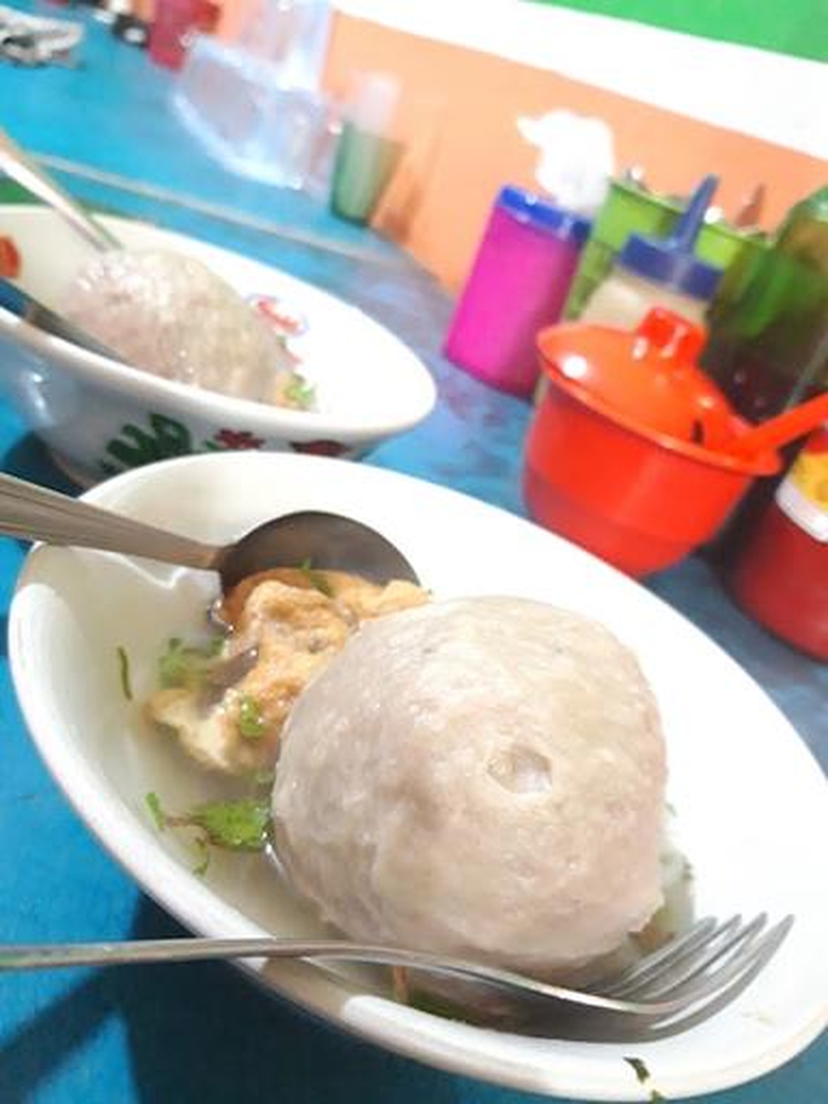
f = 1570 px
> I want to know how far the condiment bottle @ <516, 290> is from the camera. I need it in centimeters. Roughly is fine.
79 cm, roughly.
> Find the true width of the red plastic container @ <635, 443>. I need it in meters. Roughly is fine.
My estimate is 0.09 m.
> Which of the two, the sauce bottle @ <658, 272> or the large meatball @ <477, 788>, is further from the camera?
the sauce bottle
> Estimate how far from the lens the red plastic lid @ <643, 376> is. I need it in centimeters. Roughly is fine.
Approximately 58 cm.
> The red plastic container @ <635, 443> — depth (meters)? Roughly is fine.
The camera is 0.57 m from the red plastic container @ <635, 443>.
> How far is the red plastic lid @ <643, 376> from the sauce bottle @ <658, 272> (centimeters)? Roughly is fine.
About 11 cm.
